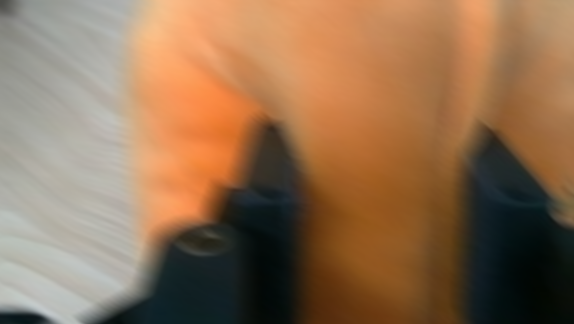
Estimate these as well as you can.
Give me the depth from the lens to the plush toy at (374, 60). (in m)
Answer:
0.081 meters.
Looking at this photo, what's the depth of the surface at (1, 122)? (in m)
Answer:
0.266 meters.
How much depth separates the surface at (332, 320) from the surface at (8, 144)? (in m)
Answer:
0.173 meters.
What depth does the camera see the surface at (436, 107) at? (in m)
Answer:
0.084 meters.
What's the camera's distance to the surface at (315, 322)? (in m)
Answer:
0.087 meters.
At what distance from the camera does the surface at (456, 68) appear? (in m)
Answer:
0.085 meters.
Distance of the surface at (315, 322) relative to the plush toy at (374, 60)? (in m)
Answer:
0.043 meters.
